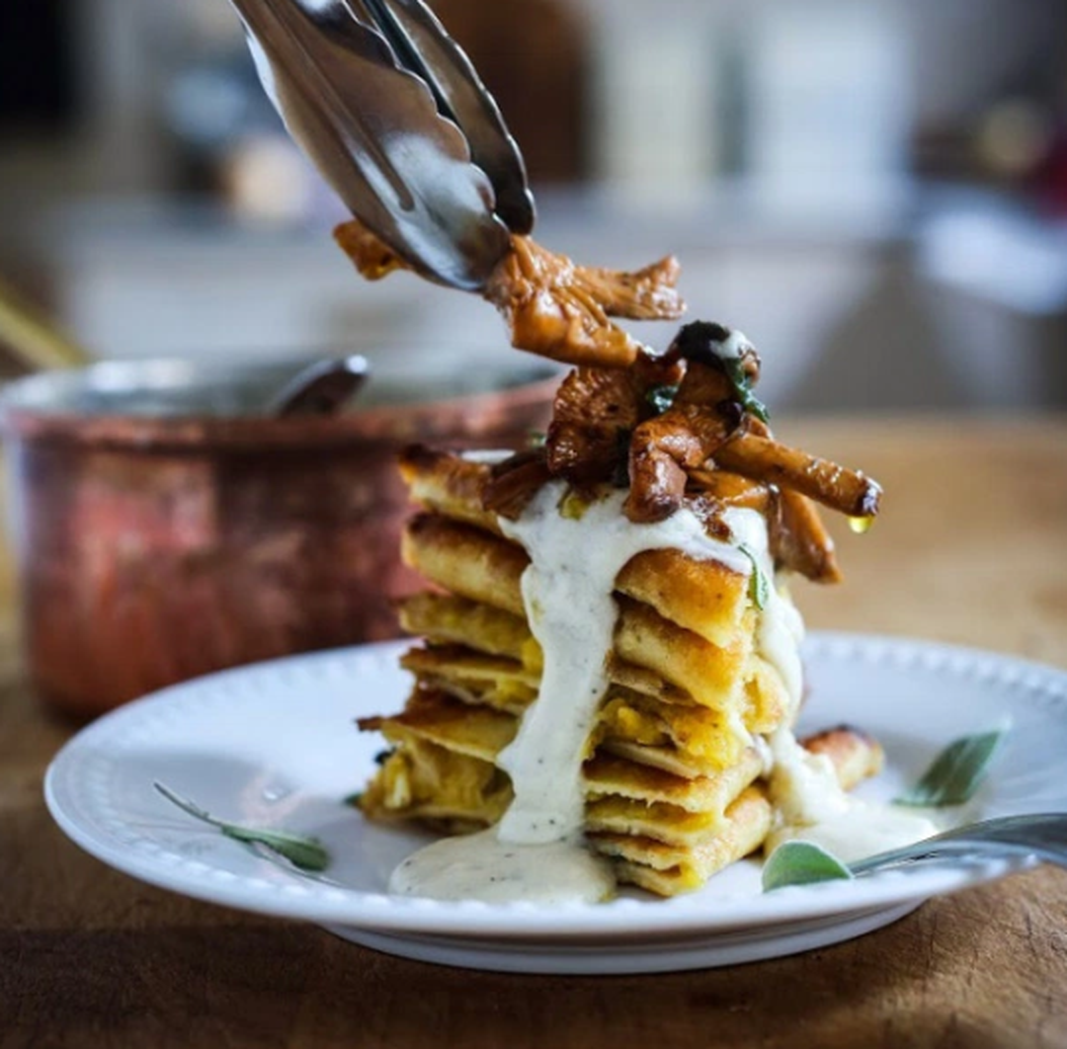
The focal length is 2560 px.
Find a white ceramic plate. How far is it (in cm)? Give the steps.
Pixel: (323, 761)
Endpoints: (62, 816), (1066, 793)
Size in the image = √((1066 − 62)² + (816 − 793)²) = 1004 px
True size ≈ 21.4 cm
Distance = focal length × true size / size in the image = 2560 × 21.4 / 1004 = 54.6 cm
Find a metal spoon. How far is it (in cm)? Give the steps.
Pixel: (321, 388)
Endpoints: (265, 413), (368, 366)
Size in the image = √((368 − 265)² + (413 − 366)²) = 113 px
True size ≈ 2.9 cm
Distance = focal length × true size / size in the image = 2560 × 2.9 / 113 = 65.7 cm
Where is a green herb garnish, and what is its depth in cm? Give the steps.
Pixel: (253, 836)
Endpoints: (153, 785), (328, 864)
Size in the image = √((328 − 153)² + (864 − 785)²) = 192 px
True size ≈ 3.9 cm
Distance = focal length × true size / size in the image = 2560 × 3.9 / 192 = 52.0 cm
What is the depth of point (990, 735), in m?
0.56
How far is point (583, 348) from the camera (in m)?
0.52
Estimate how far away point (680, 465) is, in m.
0.51
